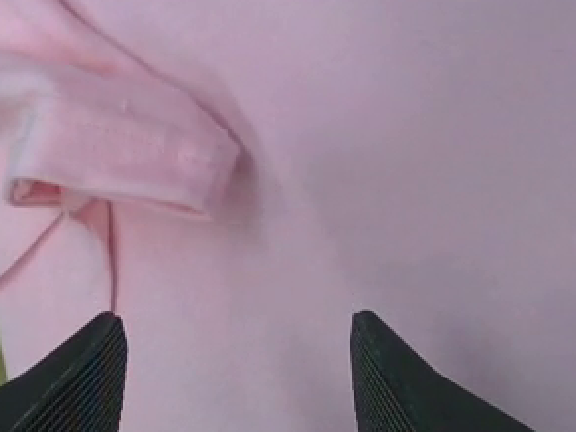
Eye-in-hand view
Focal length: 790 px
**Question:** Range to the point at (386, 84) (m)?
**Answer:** 0.20 m

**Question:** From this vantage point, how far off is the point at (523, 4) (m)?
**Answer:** 0.18 m

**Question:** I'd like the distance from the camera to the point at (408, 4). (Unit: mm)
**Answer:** 196 mm

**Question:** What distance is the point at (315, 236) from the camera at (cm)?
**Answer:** 21 cm

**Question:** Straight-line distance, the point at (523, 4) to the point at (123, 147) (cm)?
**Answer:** 11 cm

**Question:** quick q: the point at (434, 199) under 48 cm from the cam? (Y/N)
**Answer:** Y

